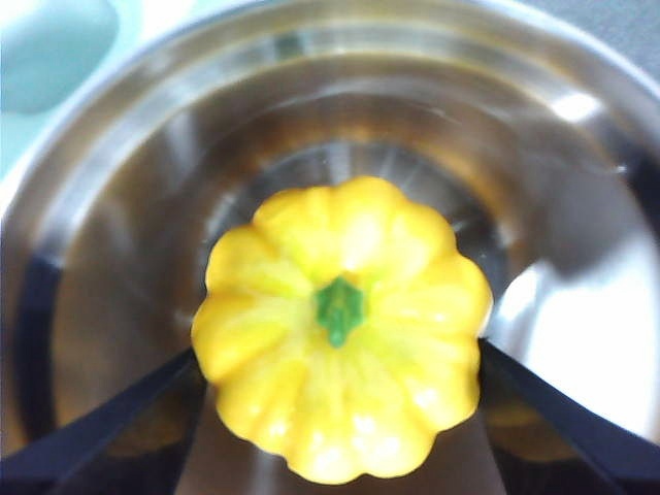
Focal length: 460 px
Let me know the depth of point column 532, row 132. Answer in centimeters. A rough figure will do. 13 cm
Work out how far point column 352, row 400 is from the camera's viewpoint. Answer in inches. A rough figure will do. 4 in
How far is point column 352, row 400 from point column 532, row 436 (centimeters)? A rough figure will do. 4 cm
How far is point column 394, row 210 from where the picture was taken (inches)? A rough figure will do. 4 in
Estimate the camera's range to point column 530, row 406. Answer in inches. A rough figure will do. 3 in
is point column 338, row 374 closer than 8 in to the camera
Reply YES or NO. YES
